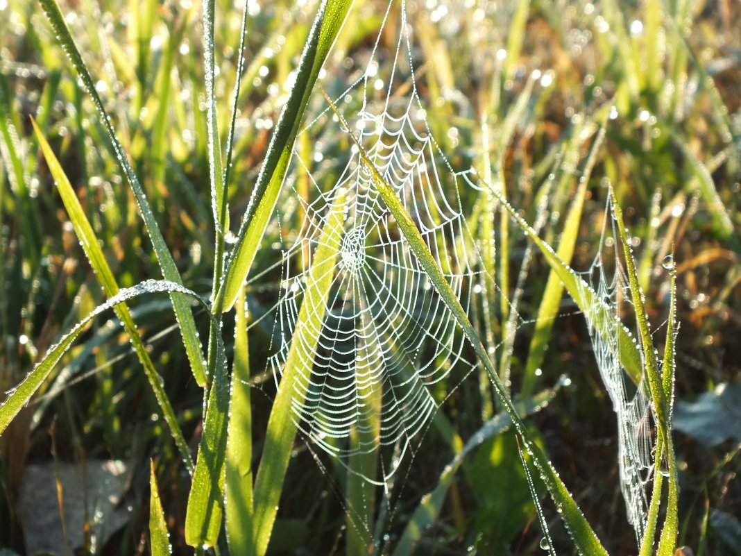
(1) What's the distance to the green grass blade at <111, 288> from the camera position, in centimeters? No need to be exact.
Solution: About 48 centimeters.
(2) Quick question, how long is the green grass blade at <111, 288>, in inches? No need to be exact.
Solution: Maybe 6 inches.
